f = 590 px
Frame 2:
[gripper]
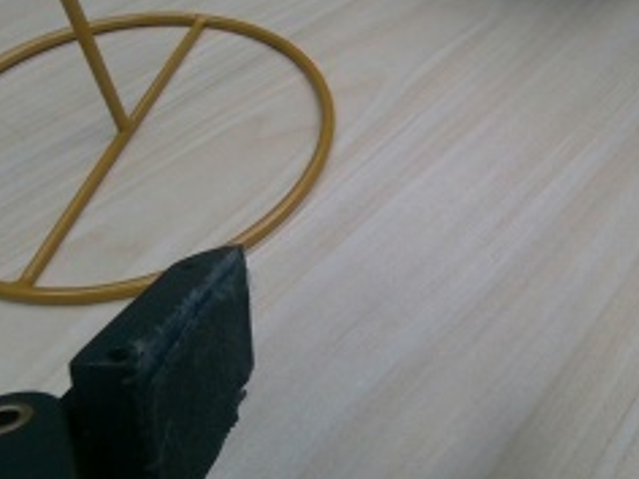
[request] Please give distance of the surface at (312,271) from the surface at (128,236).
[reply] It comes to 6.6 cm.
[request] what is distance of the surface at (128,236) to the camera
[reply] About 21.6 cm.
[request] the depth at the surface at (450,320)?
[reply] Its depth is about 18.2 cm.
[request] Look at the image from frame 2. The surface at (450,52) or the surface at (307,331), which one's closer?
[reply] The surface at (307,331) is the nearer one.
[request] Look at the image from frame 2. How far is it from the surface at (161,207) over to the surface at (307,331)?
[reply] Around 7.6 cm, point to point.
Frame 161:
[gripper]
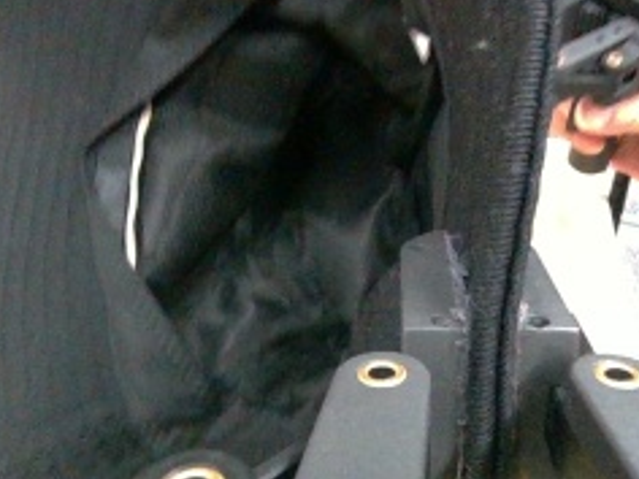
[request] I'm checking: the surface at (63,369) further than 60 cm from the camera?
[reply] No
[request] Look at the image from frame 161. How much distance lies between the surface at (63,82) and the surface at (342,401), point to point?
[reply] They're about 29.0 cm apart.
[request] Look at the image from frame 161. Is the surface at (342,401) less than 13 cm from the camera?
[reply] Yes
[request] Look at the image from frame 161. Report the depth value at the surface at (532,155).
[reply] It's roughly 7.5 cm from the lens.
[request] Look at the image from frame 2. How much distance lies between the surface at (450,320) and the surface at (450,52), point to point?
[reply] Roughly 14.2 cm.
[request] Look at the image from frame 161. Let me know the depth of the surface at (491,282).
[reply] Estimated at 7.7 cm.
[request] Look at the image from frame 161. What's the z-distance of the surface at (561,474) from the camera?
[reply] Looks like 7.2 cm.
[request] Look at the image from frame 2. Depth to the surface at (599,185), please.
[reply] I'd estimate 20.9 cm.
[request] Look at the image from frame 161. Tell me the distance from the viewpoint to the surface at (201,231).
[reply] Maybe 31.3 cm.
